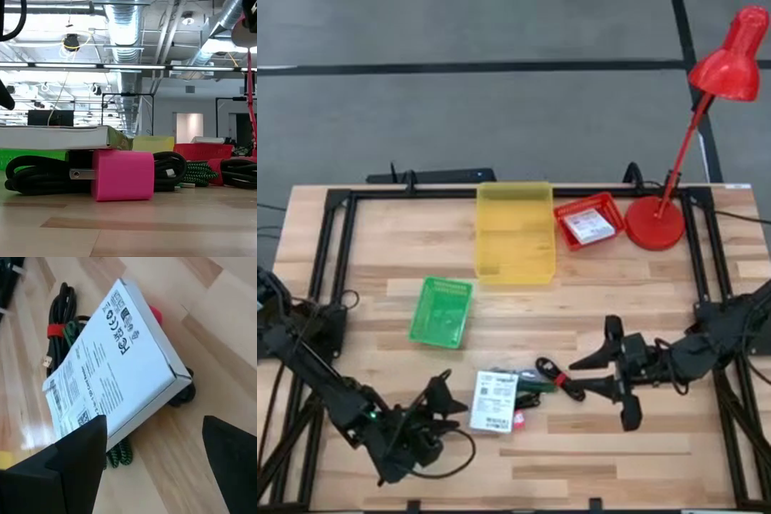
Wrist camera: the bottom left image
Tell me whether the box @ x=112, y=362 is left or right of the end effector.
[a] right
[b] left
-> [b]
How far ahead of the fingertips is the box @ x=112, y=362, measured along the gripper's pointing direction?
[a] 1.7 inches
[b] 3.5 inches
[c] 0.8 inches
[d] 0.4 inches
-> [a]
